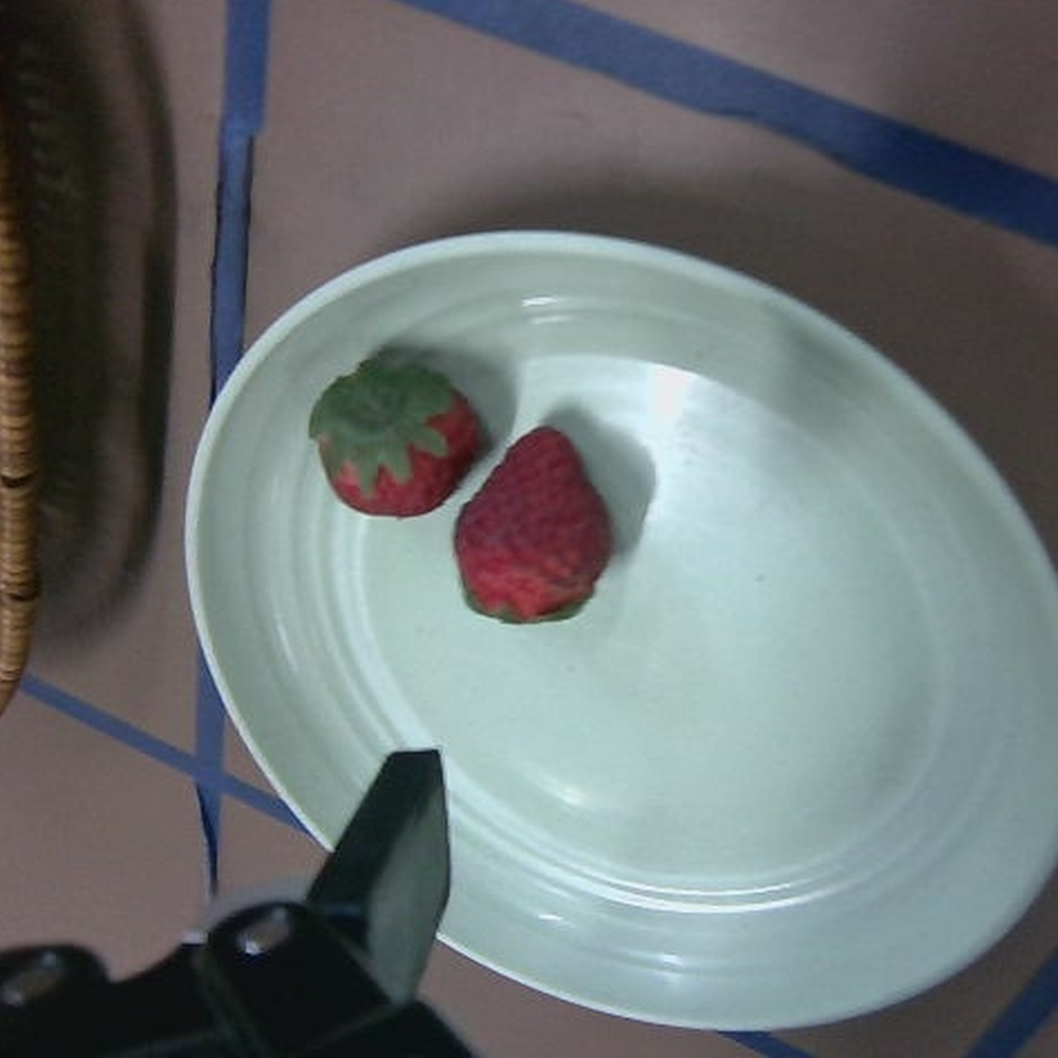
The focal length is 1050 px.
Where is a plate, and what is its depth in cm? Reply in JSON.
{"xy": [761, 790], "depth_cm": 24.4}
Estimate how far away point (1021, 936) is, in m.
0.250
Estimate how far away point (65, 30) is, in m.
0.212
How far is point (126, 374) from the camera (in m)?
0.253
